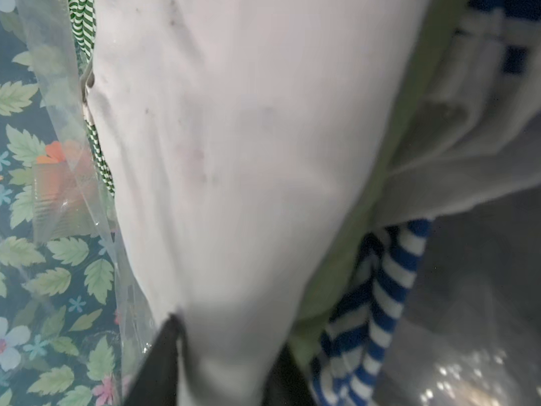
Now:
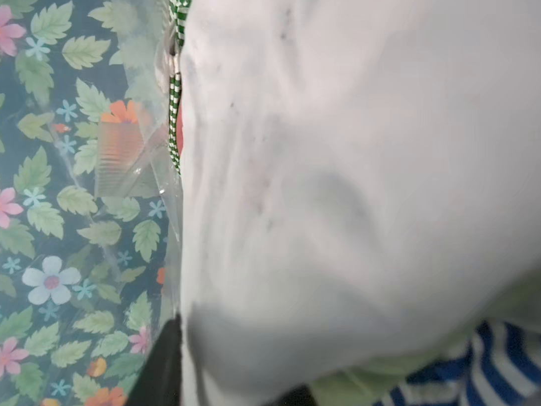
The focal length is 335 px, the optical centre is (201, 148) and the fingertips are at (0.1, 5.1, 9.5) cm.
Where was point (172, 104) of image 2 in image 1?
[93, 136]
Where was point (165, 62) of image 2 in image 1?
[84, 96]
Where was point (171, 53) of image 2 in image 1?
[89, 87]
